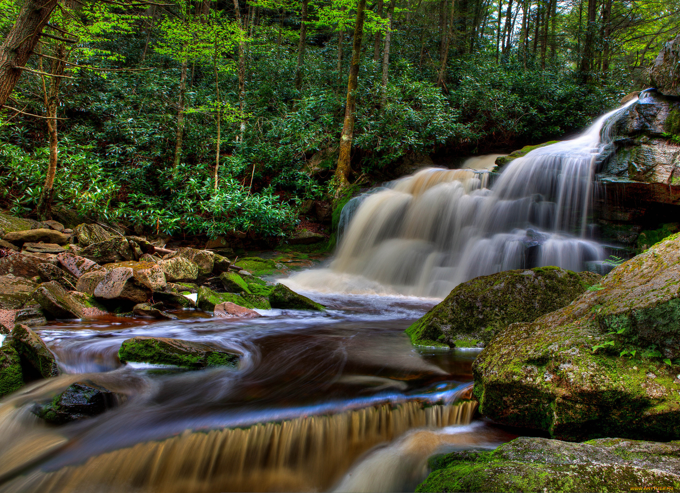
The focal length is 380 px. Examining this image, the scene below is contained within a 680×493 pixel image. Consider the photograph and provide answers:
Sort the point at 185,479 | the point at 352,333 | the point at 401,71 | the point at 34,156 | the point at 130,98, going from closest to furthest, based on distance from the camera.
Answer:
the point at 185,479 → the point at 352,333 → the point at 34,156 → the point at 130,98 → the point at 401,71

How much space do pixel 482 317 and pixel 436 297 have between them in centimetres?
375

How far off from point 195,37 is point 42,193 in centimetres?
630

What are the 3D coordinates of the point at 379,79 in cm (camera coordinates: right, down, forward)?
(170, -727, 1669)

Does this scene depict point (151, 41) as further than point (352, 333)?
Yes

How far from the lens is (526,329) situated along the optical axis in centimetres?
344

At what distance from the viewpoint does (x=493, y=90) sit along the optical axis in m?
15.3

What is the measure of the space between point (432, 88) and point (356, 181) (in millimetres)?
5290

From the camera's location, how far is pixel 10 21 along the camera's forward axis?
11867 mm

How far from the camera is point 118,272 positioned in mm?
6141

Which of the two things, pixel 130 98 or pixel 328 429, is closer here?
pixel 328 429

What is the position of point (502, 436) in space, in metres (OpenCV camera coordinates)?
(1.23, 1.44, 2.91)

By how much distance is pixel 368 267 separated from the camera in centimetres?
1040

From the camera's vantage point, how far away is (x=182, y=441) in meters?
2.87

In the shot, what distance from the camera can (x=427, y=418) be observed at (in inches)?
125

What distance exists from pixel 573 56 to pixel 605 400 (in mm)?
27507

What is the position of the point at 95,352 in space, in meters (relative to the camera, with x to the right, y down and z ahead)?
(-2.66, 1.15, 4.17)

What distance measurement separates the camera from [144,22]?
2016cm

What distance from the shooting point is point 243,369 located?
4191 millimetres

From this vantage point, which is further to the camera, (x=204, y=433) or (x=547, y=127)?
(x=547, y=127)

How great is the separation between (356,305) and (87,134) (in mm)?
11341

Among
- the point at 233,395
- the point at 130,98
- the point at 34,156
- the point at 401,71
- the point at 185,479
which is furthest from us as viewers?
the point at 401,71

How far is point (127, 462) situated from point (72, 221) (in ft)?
29.6
